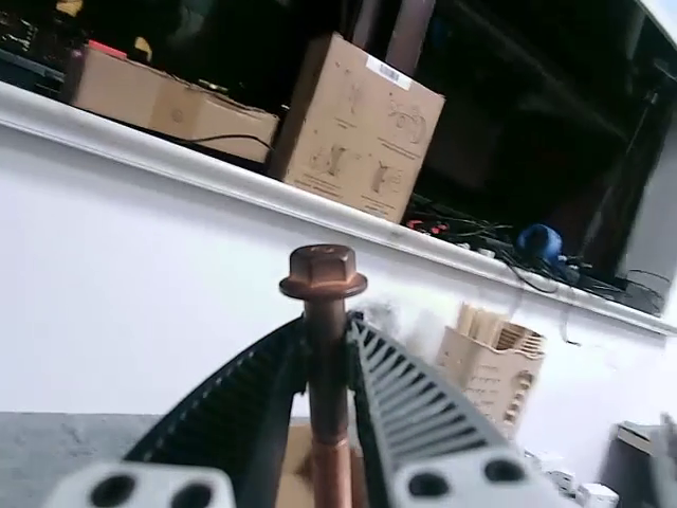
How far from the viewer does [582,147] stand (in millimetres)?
1150

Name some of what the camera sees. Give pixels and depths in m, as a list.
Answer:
- copper bolt (323, 276): 0.121 m

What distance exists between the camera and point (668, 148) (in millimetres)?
1204

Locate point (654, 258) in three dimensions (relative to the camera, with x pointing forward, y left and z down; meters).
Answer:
(1.215, -0.801, 0.003)

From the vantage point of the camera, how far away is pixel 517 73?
101.9 cm

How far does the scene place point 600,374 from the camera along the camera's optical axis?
1.103 m

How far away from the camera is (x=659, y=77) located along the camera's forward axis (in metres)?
1.186

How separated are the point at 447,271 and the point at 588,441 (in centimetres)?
62.6

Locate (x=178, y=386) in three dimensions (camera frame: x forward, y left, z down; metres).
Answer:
(0.607, 0.203, 0.164)

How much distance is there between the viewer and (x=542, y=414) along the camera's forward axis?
101.4cm

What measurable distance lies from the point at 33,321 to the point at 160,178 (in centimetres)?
20.7

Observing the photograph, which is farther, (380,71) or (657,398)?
(657,398)

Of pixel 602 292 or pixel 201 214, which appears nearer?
pixel 201 214

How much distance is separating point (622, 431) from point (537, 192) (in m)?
0.634

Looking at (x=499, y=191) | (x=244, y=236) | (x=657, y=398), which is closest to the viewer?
(x=244, y=236)

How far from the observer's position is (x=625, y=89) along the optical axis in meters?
1.156

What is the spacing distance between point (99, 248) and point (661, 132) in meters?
1.303

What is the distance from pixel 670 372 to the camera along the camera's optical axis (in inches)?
50.25
